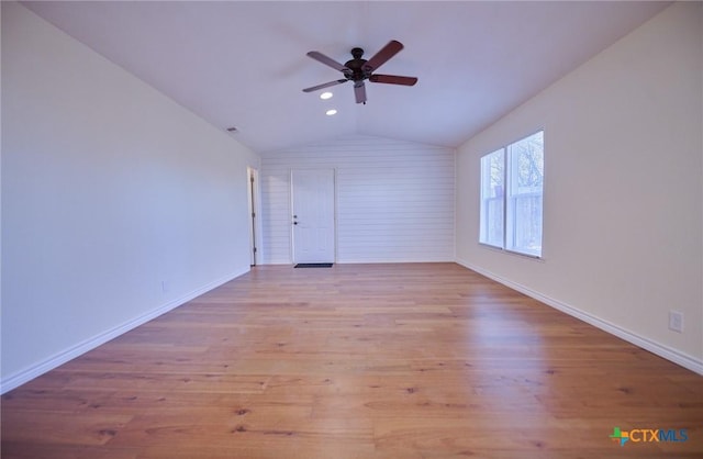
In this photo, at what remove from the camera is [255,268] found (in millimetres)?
5734

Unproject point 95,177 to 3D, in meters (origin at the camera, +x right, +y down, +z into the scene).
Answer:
(-2.01, -0.41, 2.26)

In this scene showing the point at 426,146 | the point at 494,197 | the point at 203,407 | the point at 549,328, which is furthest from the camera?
the point at 426,146

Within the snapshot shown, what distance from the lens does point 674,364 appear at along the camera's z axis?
6.20 feet

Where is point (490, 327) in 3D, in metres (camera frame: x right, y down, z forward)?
(1.24, 0.88, 2.57)

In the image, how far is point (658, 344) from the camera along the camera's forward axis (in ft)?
6.61

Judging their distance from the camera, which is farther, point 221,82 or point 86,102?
point 221,82

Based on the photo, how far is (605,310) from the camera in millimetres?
2453

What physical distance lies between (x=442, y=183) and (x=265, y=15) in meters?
4.68

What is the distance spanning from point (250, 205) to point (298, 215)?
3.22 feet

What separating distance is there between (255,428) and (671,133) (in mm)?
3089

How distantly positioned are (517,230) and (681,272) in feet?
6.79

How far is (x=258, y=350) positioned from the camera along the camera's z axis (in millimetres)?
2186

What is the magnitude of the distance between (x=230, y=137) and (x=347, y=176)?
2.37m

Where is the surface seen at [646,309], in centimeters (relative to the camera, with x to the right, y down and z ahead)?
(216, 58, 211)

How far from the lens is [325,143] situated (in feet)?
19.9

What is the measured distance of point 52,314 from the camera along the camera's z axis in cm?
193

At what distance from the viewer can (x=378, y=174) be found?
6.05 m

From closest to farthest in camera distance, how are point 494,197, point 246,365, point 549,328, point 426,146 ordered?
point 246,365 → point 549,328 → point 494,197 → point 426,146

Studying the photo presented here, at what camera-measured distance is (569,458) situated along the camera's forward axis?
119 centimetres

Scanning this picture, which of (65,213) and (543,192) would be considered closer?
(65,213)

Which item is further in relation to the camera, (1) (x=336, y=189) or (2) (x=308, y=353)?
(1) (x=336, y=189)

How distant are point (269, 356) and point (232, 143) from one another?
12.6 feet
